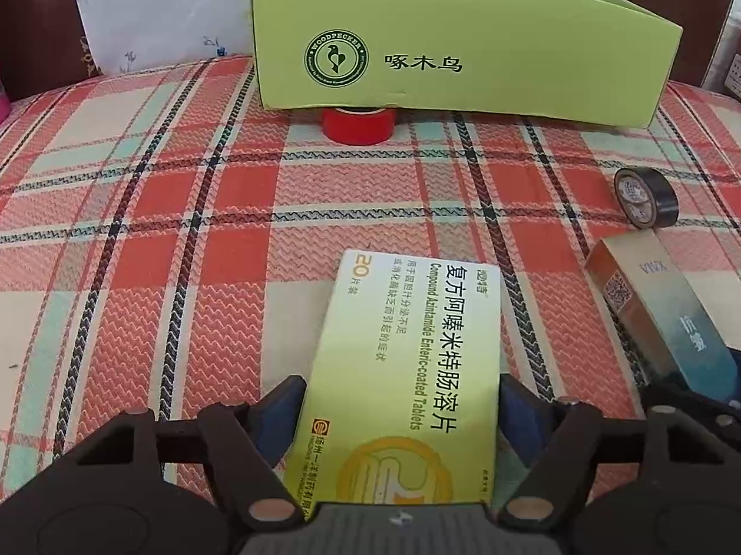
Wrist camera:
which direction in depth does the flat yellow-green cardboard medicine box at (x=406, y=378) travel to get to the open lime-green cardboard box at (x=465, y=60): farther from the camera or closer to it?
1. farther 2. closer
1. farther
For moving the flat yellow-green cardboard medicine box at (x=406, y=378) to the red tape roll, state the direction in the image: up or down.
1. down 2. up
2. up
Measured from the camera, is the flat yellow-green cardboard medicine box at (x=406, y=378) closer or farther than the red tape roll?
1. farther 2. closer
2. closer
When the flat yellow-green cardboard medicine box at (x=406, y=378) is moved to the open lime-green cardboard box at (x=465, y=60), is the motion up or down in the image?
1. down 2. up
2. up
